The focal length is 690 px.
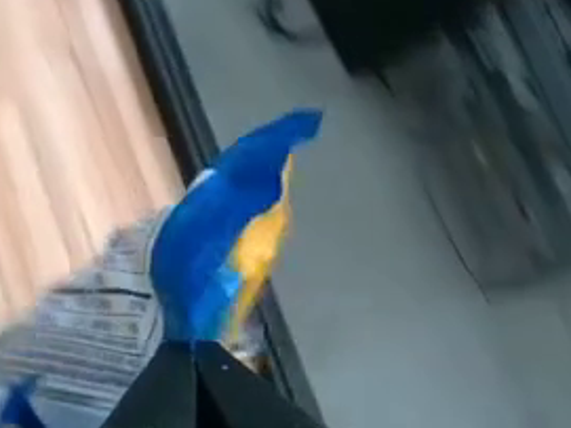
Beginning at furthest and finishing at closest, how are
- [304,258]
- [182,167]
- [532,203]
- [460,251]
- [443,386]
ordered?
1. [532,203]
2. [460,251]
3. [443,386]
4. [304,258]
5. [182,167]

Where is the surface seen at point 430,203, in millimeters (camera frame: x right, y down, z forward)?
(506, -33, 2669)

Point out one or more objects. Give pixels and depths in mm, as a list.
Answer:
- blue-and-yellow packet [224, 245]: 115 mm

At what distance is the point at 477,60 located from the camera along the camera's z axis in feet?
9.420

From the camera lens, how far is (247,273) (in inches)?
4.63

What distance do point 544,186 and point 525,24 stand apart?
25.65 inches

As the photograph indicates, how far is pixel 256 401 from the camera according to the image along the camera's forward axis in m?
0.082

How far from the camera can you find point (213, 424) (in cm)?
8.2

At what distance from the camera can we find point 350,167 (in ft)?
7.736

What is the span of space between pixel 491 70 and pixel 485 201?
20.52 inches

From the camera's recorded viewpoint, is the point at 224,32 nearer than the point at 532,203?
Yes

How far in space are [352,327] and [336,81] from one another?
0.909 m

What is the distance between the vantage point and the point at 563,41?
8.684 ft

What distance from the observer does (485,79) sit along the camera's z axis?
9.441 ft

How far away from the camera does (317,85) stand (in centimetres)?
239.3

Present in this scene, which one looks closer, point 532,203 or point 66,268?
point 66,268

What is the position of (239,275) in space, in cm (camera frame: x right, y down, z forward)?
(-0.8, 1.0, 11.5)

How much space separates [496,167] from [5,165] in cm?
279.8
